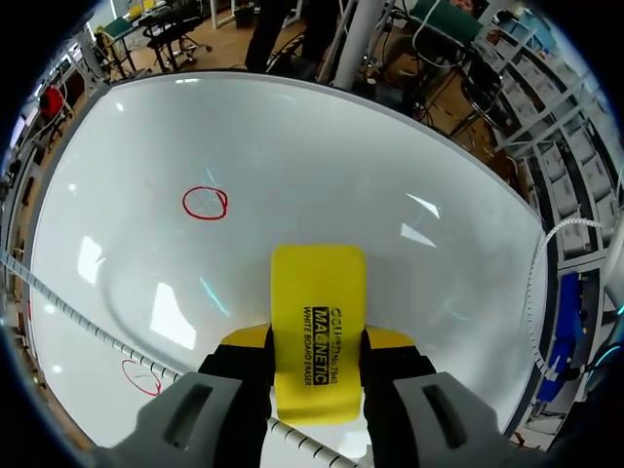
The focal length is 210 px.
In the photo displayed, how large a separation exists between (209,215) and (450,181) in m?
0.219

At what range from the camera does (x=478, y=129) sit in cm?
119.2

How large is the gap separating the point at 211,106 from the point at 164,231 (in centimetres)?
12.7

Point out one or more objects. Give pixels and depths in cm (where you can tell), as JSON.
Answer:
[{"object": "coiled cable", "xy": [58, 303]}, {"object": "yellow eraser", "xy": [319, 312], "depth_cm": 9.4}]

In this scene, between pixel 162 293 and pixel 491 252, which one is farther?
pixel 491 252

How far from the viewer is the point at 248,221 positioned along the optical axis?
132 millimetres

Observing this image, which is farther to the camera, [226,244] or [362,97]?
[362,97]

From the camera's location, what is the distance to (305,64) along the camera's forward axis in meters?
0.771

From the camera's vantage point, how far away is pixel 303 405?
0.083 metres

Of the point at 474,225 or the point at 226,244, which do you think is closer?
the point at 226,244

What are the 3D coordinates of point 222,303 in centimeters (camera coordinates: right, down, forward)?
(-6.1, 4.2, 11.8)

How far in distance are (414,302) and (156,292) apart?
191 mm

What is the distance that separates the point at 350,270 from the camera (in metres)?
0.100

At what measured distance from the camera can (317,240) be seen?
13.7 cm

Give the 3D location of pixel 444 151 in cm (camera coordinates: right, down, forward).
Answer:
(14.0, -9.6, 18.0)

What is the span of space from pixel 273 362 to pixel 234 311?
4.7cm

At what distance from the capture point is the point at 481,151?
113.7 cm

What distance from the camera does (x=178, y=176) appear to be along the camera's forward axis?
5.16 inches
